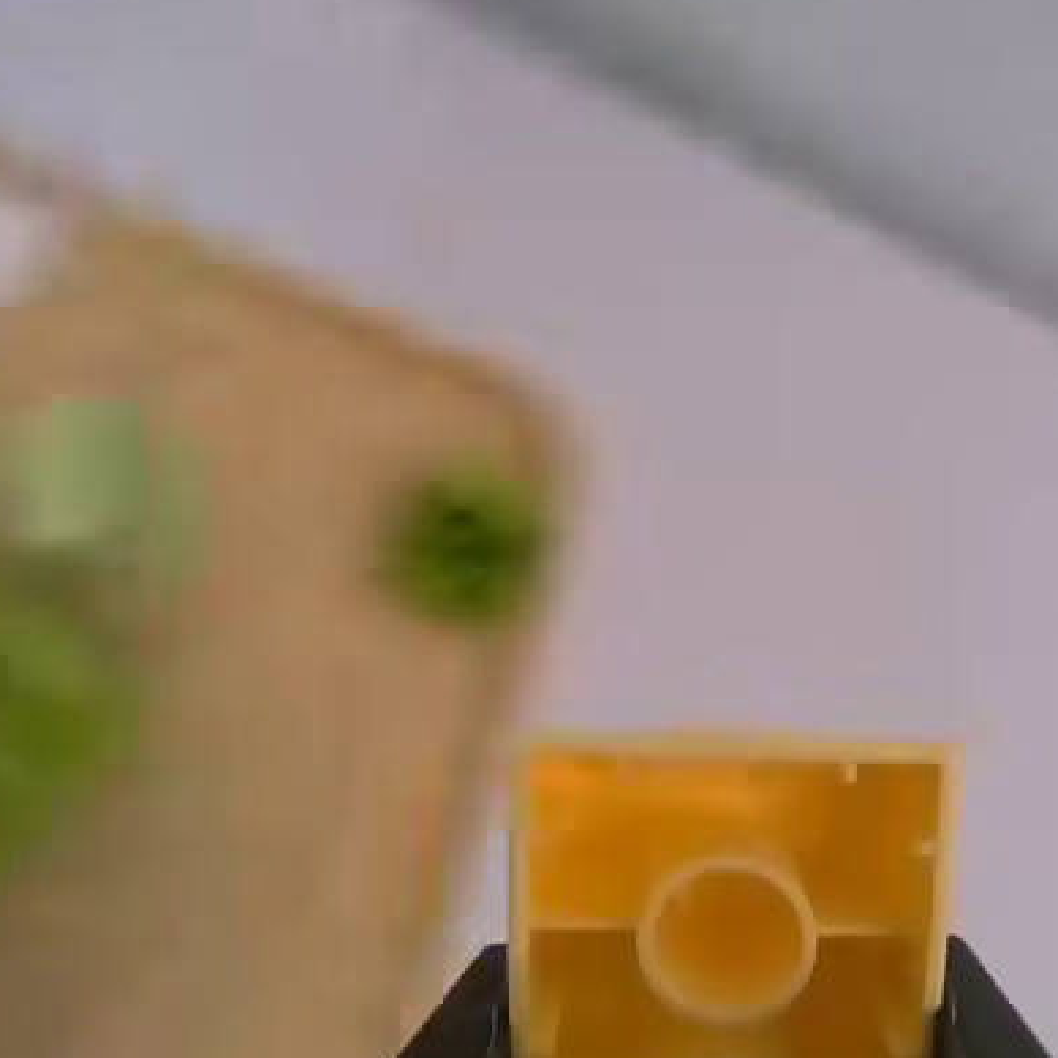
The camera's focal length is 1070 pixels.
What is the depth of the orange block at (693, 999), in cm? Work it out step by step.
True span: about 3.1 cm
Edge pixels: (509, 999), (939, 999)
Apparent span = 939 - 509 = 430 px
Distance = focal length * true span / apparent span = 1070 * 3.1 / 430 = 7.7 cm
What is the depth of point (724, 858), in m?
0.07
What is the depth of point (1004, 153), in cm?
37.5
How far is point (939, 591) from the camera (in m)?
0.33
